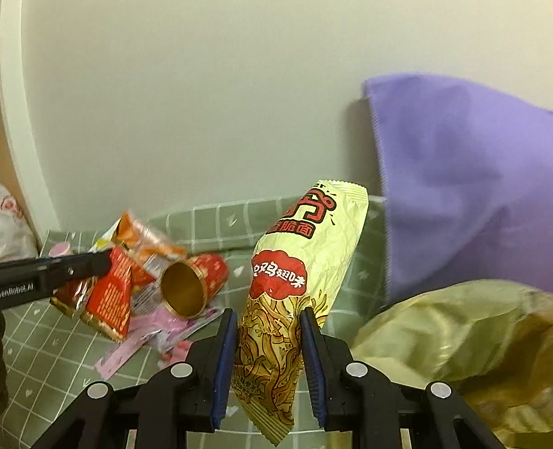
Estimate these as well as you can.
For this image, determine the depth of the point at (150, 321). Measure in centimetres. 31.7
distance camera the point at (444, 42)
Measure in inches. 10.7
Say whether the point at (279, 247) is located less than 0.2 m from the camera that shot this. yep
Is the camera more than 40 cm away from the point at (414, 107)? nope
